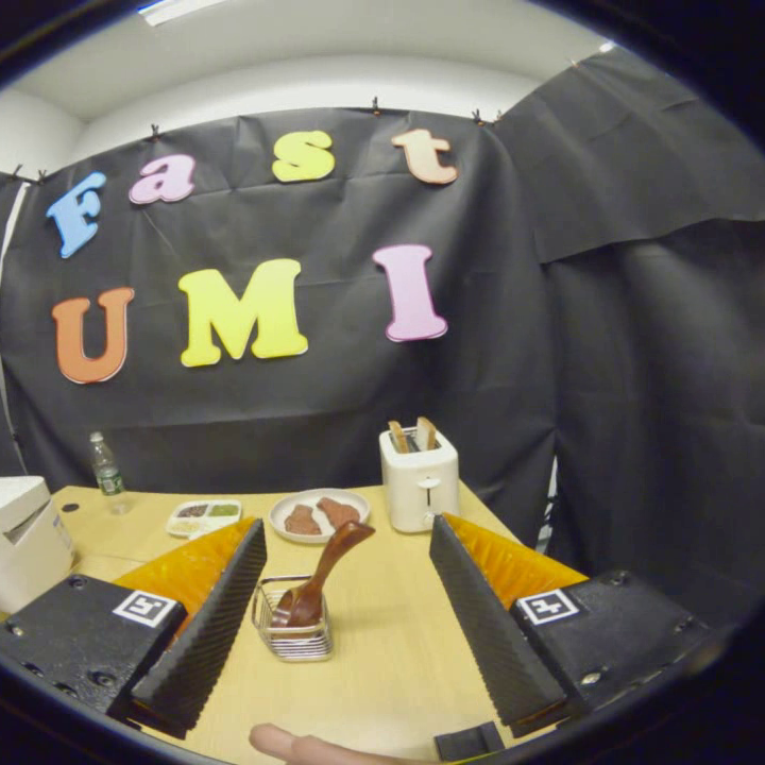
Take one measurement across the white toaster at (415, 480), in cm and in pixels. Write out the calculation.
True size: about 12.9 cm
Edge pixels: (383, 482), (458, 478)
Size in the image = sqrt((458 - 383)^2 + (482 - 478)^2) = 75 px
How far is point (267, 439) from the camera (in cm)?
89.3
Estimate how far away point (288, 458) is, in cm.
90.5
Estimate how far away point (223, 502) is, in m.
0.731
